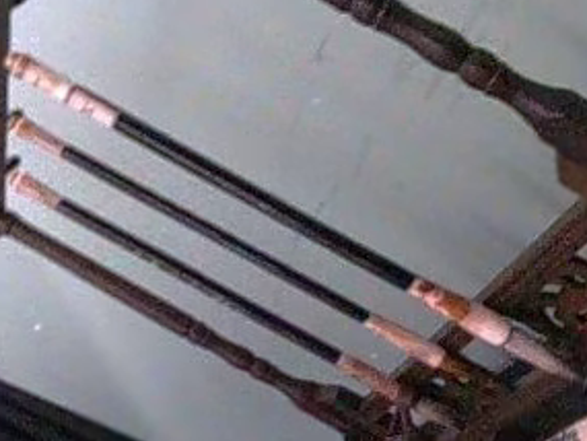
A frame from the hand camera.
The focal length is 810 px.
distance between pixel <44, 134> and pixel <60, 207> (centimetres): 4.4
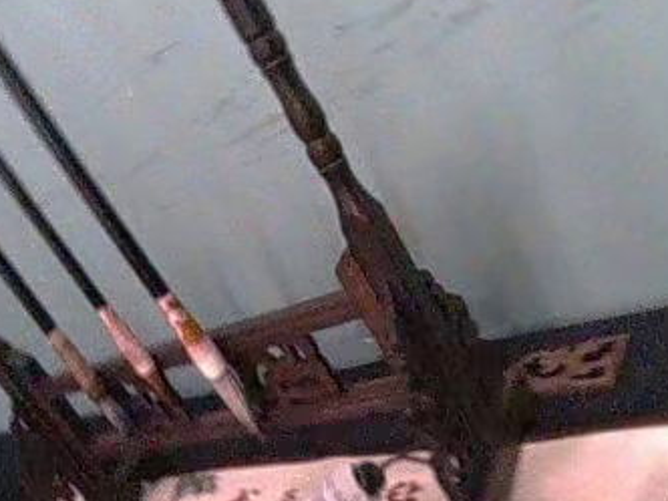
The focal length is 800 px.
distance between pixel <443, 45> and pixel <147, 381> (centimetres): 20.8
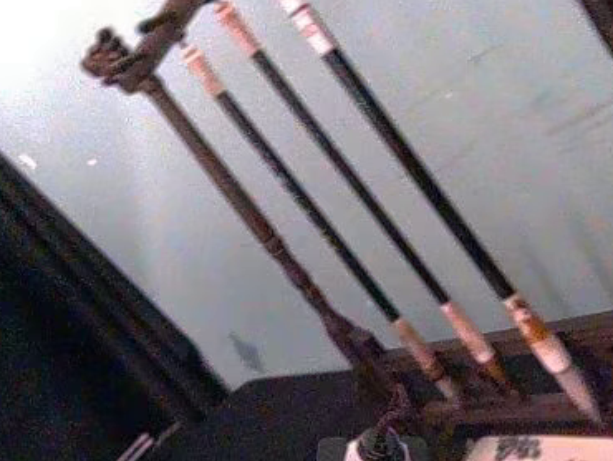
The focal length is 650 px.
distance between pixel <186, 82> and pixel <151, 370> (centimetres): 55.5
